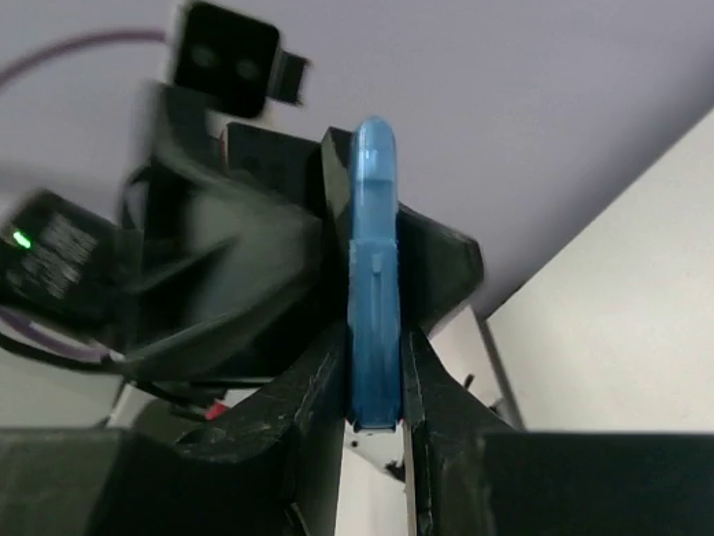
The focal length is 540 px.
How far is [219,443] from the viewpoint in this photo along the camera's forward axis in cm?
7.2

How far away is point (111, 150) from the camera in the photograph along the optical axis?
0.671m

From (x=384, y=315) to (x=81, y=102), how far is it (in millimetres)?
635

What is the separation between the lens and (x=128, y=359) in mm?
150

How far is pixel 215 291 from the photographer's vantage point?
0.140 meters

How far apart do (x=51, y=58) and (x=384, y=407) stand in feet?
2.118

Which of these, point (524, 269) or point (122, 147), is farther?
point (524, 269)

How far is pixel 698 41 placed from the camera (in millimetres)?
628

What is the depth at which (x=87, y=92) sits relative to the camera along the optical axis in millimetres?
632

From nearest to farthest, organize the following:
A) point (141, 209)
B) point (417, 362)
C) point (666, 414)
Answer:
point (417, 362) < point (141, 209) < point (666, 414)

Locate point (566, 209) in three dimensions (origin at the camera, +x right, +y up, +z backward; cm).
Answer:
(29.9, 8.4, -74.6)

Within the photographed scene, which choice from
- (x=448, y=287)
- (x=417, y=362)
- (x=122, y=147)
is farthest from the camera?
(x=122, y=147)

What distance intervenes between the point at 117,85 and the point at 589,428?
0.644m

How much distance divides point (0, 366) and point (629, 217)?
2865mm

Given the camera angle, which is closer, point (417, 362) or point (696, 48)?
point (417, 362)

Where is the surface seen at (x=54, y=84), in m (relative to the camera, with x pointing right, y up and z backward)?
(-0.339, 0.206, -0.625)

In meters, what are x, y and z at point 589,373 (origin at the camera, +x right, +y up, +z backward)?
(0.260, -0.118, -0.581)

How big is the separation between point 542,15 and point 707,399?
452 millimetres

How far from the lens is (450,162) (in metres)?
0.704

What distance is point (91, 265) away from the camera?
24.1cm

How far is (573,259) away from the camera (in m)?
0.697

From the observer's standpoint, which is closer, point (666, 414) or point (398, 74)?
point (666, 414)

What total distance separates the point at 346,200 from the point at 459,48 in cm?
51.3
